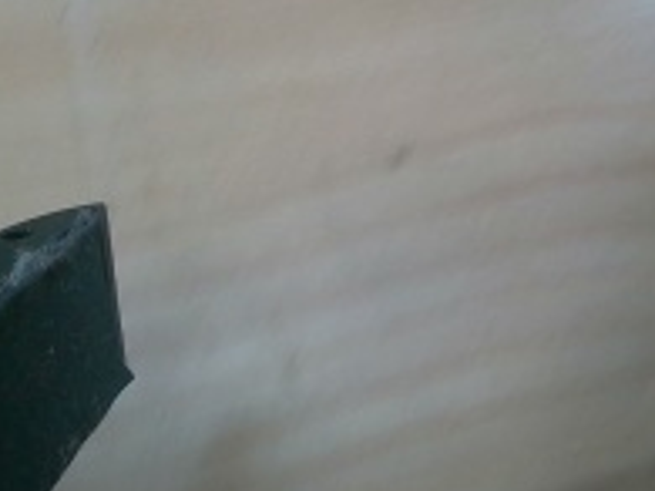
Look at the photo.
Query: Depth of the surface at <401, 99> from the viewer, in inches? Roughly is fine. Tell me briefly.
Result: The distance from the camera to the surface at <401, 99> is 6 inches.
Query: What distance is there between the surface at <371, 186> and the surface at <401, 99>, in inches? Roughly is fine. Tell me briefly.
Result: From the surface at <371, 186> to the surface at <401, 99> it is 1 inch.
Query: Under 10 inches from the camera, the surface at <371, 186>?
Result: Yes.
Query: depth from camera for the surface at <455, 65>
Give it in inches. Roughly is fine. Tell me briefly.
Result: The range from the camera to the surface at <455, 65> is 6 inches.
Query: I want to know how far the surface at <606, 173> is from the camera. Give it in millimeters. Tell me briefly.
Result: The surface at <606, 173> appears at a camera distance of 147 millimeters.
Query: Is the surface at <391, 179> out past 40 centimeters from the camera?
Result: No.
